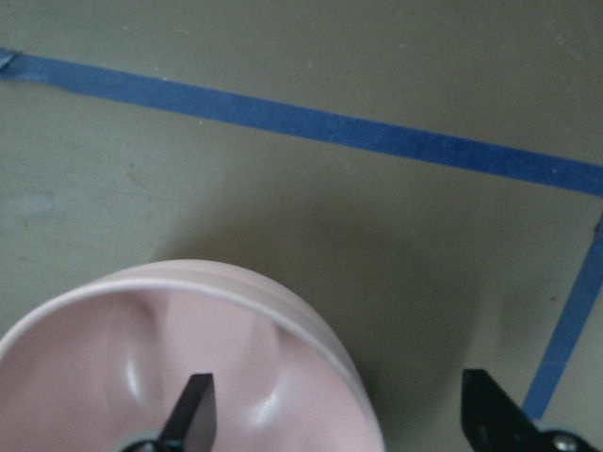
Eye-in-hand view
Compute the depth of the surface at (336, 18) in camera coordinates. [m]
approx. 0.137 m
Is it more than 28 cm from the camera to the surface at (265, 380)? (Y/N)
N
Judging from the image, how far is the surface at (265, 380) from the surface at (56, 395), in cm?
approx. 7.4 cm
